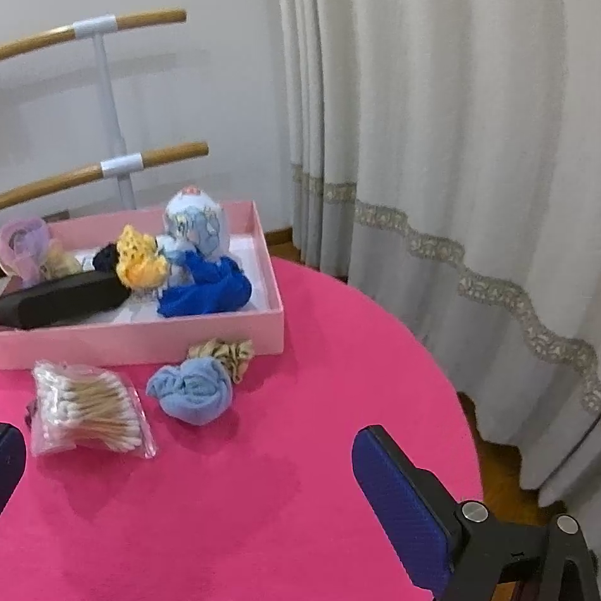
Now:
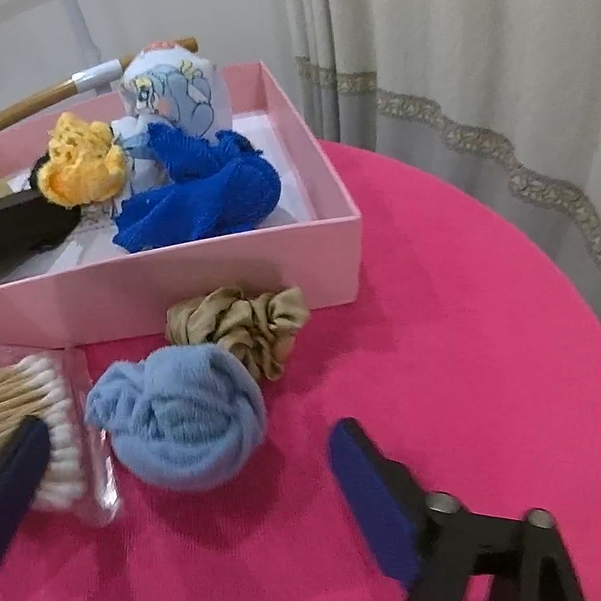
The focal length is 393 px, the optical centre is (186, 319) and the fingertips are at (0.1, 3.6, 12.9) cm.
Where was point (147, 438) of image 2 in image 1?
[181, 394]
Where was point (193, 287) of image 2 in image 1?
[202, 337]
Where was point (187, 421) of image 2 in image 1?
[199, 386]
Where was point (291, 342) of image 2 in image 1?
[246, 366]
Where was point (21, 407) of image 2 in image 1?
[108, 398]
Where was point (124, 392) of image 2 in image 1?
[170, 377]
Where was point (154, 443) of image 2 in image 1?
[184, 395]
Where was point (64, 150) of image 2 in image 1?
[130, 252]
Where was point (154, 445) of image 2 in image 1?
[184, 396]
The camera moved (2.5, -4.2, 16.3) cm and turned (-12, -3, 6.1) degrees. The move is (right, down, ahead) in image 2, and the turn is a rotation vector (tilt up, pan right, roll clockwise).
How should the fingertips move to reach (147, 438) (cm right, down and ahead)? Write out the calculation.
Match in image 1: (181, 394)
Lens distortion: small
With the camera's turn undone = (181, 394) rotated by (12, 3, -6.1) degrees = (205, 310)
Disparity in y = 310 - 438 = -128 px
Pixels from centre = 310 - 319 = -9 px
Depth = (focal length * move down - pixels from centre * move ahead) / disparity = (393 * (-4.2) - (-9) * 16.3) / (-128) = (-1650.6 - (-146.7)) / (-128) = -1503.9 / (-128) = 11.7 cm
Right of the camera ~ -1.2 cm
Down from the camera ~ 3.7 cm
Offset = (right, down, depth) - fingertips = (-1.2, 3.7, 11.7) - (0.1, 3.6, 12.9) = (-1.3, 0.1, -1.2) cm
Between the fingers? yes
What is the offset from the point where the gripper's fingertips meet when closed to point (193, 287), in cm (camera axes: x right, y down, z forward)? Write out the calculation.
Match in image 1: (202, 337)
Lens distortion: small
With the camera's turn undone = (202, 337) rotated by (12, 3, -6.1) degrees = (220, 251)
Disparity in y = 251 - 287 = -36 px
Pixels from centre = 251 - 319 = -68 px
Depth = (focal length * move down - pixels from centre * move ahead) / disparity = (393 * (-4.2) - (-68) * 16.3) / (-36) = (-1650.6 - (-1108.4)) / (-36) = -542.2 / (-36) = 15.1 cm
Right of the camera = (x - centre x) * depth / focal length = (193 - 186) * 15.1 / 393 = 0.3 cm
Down from the camera = (y - centre y) * depth / focal length = (287 - 319) * 15.1 / 393 = -1.2 cm
Offset = (right, down, depth) - fingertips = (0.3, -1.2, 15.1) - (0.1, 3.6, 12.9) = (0.2, -4.8, 2.2) cm
Between the fingers? no
